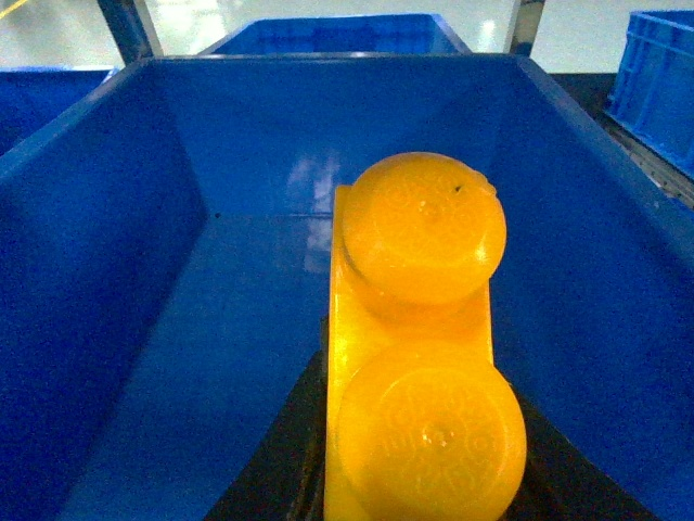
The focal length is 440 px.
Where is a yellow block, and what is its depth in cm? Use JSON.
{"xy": [425, 445], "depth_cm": 6.0}
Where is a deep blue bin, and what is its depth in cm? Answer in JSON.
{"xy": [652, 98], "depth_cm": 67.1}
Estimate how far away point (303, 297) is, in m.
0.400
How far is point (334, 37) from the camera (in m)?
0.774
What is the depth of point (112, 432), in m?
0.308
